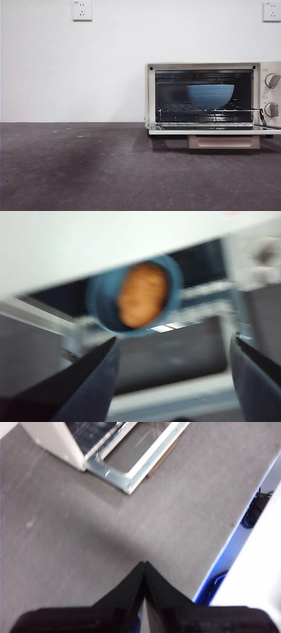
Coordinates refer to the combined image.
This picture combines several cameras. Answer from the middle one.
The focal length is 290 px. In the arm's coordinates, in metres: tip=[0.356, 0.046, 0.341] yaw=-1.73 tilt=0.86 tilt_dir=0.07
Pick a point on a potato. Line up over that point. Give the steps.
Potato: pixel (141, 294)
Going straight down, the gripper lands at: (231, 402)
Error right in the picture ≈ -0.092 m
Error up in the picture ≈ 0.117 m
Picture right, in the arm's axes = (cos(yaw), sin(yaw)) = (cos(-1.73), sin(-1.73)) = (-0.159, -0.987)
Picture up, in the arm's axes = (-sin(yaw), cos(yaw)) = (0.987, -0.159)
Move = error right · picture right + error up · picture up = -0.092 · (-0.159, -0.987) + 0.117 · (0.987, -0.159) = (0.130, 0.072) m
Target = tip + move = (0.356, 0.046) + (0.130, 0.072) = (0.486, 0.118) m
Length of the move = √(0.130² + 0.072²) = 0.149 m
Already lined up (within 0.02 m)? 0.149 ≥ 0.02, so no
